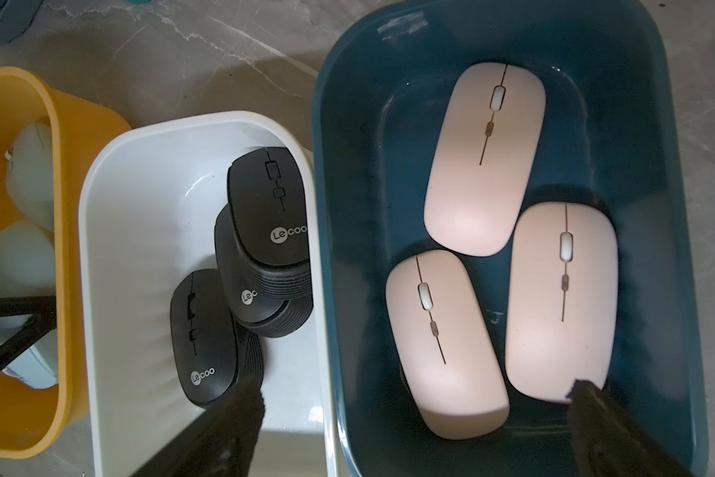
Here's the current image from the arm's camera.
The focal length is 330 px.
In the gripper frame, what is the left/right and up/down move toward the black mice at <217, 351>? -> 129 mm to the left, 97 mm down
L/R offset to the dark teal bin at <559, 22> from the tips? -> 80 mm to the right
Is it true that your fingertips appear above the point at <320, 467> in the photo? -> yes
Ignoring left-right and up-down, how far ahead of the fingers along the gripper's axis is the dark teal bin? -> 131 mm
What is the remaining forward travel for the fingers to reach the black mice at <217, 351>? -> 100 mm
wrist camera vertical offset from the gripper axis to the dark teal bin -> 91 mm up
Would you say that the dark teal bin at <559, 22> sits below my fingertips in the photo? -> no
